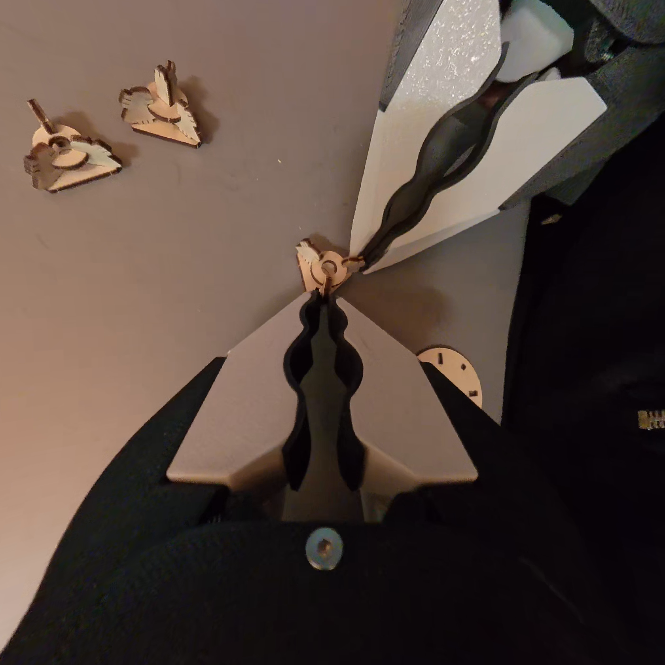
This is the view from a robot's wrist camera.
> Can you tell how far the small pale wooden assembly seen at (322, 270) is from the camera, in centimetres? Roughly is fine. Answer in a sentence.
The small pale wooden assembly seen at (322, 270) sits 15 cm from the camera.
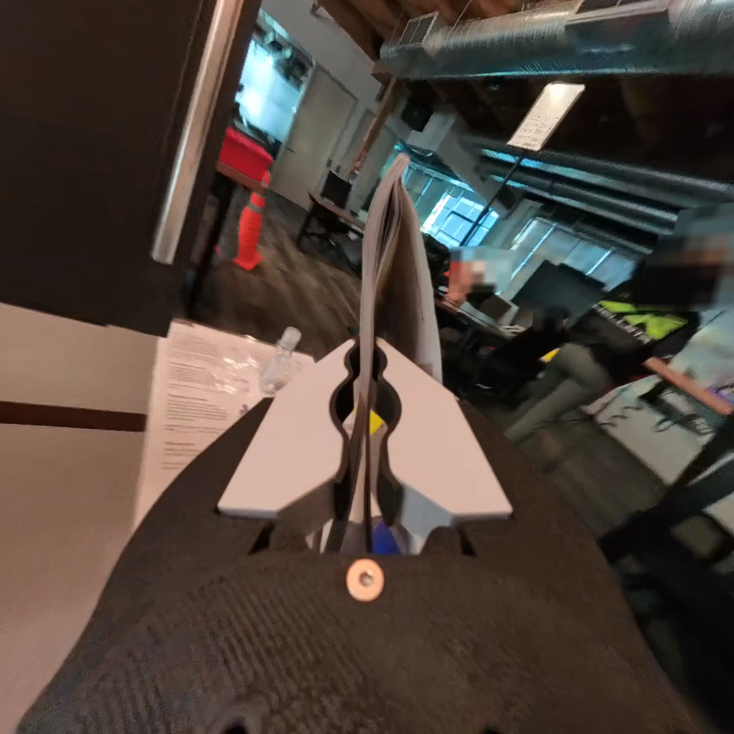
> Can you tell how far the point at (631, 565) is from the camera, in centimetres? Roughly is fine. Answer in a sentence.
The point at (631, 565) sits 149 cm from the camera.
